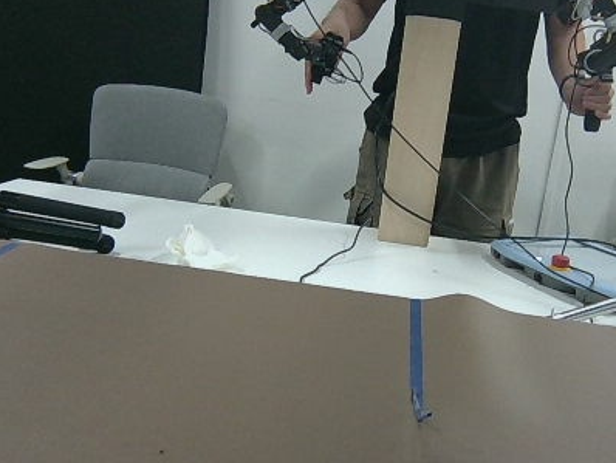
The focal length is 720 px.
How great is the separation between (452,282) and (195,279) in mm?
527

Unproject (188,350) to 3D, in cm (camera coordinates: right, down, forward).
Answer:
(-8.8, 8.8, 53.9)

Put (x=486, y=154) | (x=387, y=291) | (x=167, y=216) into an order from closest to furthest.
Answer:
(x=387, y=291)
(x=167, y=216)
(x=486, y=154)

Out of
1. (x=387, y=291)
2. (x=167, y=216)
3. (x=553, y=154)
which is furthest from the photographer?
(x=553, y=154)

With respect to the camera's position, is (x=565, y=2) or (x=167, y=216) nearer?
(x=565, y=2)

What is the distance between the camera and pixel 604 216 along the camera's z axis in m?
2.520

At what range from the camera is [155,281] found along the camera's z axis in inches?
26.85

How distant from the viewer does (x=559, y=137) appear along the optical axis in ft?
8.107

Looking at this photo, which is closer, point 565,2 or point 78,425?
point 78,425

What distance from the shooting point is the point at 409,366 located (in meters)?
0.549

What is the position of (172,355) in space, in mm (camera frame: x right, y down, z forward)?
(-98, 90, 531)

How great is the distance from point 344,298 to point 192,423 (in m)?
0.269

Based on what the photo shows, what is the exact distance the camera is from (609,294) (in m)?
1.020

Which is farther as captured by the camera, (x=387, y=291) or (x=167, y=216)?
(x=167, y=216)

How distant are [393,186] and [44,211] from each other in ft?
1.908

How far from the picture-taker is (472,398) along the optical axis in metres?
0.503

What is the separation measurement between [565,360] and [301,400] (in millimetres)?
242

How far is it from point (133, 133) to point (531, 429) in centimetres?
206.1

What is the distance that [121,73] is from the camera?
245.4cm

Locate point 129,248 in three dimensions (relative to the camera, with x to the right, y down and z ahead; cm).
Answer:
(-26.7, 2.6, 110.7)

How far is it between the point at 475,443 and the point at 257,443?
0.137 m

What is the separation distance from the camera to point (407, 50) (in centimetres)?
122.3

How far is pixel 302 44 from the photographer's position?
1443mm
